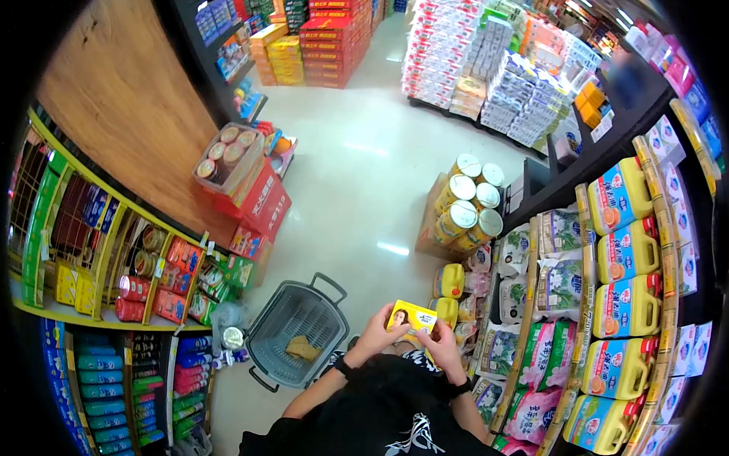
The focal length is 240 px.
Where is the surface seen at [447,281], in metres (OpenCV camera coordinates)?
(0.460, 0.294, 1.234)

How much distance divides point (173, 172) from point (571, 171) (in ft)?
5.155

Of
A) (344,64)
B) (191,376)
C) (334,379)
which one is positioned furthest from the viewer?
(344,64)

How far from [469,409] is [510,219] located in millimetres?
912

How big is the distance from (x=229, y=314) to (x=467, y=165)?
5.216ft

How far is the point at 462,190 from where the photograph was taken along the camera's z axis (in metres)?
1.072

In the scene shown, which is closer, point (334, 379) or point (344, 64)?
point (334, 379)

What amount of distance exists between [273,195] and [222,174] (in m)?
0.454

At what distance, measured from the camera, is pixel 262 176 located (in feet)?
3.728

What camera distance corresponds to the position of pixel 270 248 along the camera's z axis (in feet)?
4.855

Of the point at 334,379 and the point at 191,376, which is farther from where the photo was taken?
the point at 191,376

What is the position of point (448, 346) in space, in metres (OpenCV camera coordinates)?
(0.169, 0.237, 0.416)

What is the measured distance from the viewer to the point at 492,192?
43.15 inches

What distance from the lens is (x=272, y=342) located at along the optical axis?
111.5 centimetres

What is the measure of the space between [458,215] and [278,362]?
3.728 ft

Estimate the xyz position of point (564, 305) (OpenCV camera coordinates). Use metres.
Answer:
(0.666, 0.254, 0.550)

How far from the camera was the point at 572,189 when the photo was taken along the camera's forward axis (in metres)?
0.608

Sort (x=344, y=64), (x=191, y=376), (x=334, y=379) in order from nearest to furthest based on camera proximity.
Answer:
(x=334, y=379), (x=191, y=376), (x=344, y=64)

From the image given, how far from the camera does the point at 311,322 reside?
1.233 meters

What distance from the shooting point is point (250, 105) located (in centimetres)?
100.9

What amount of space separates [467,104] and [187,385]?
279.6 cm

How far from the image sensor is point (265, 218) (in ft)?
4.253
